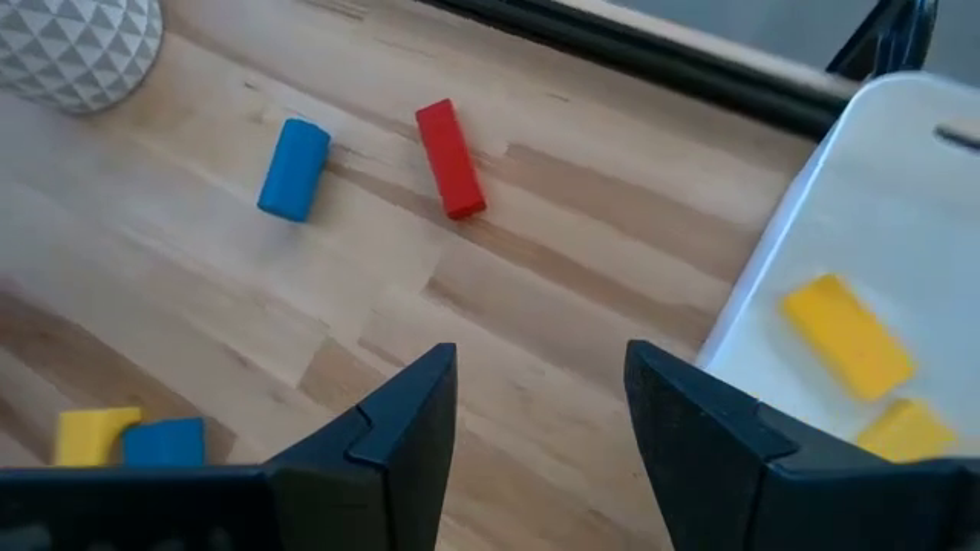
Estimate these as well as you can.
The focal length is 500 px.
Is the white tray near <858, 230> rightward of where the gripper currently is? Yes.
What is the forward (approach-axis) distance from the jaw tips to the white tray near <858, 230>? 0.173 m.
